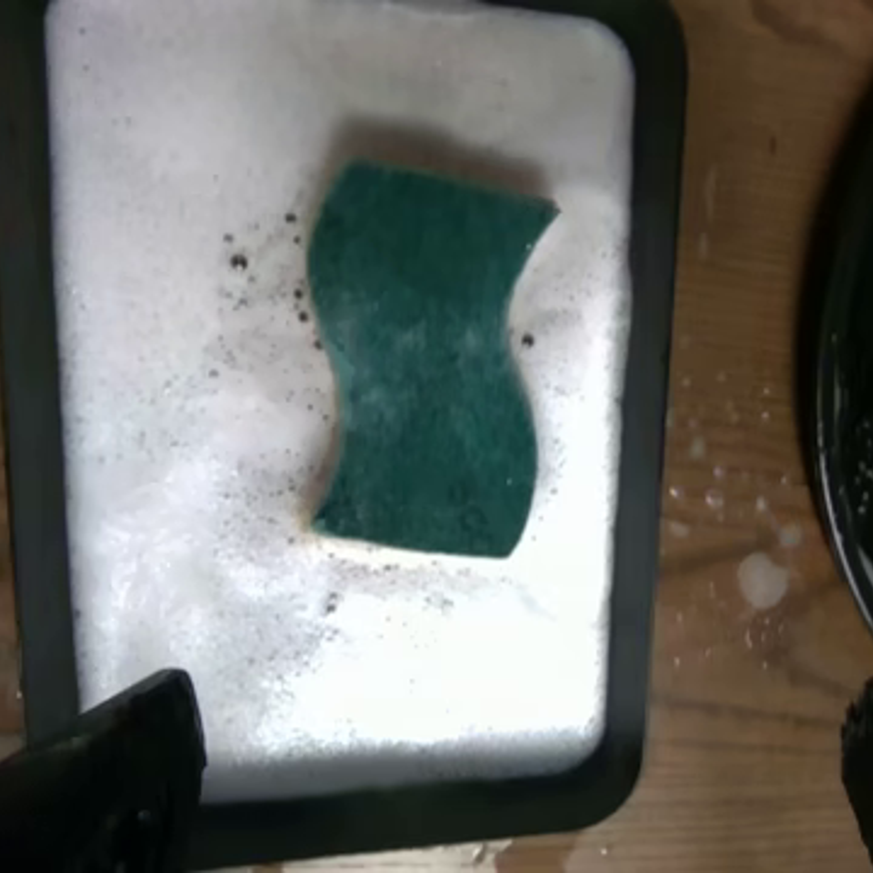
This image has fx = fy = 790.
Input: Moving a pointer leftward across the image, is the foam reached after the green sponge?
Output: Yes.
Input: If a laser dot intended for the foam fell on the green sponge, would the dot be off to the left or right of where it should be?
Output: Right.
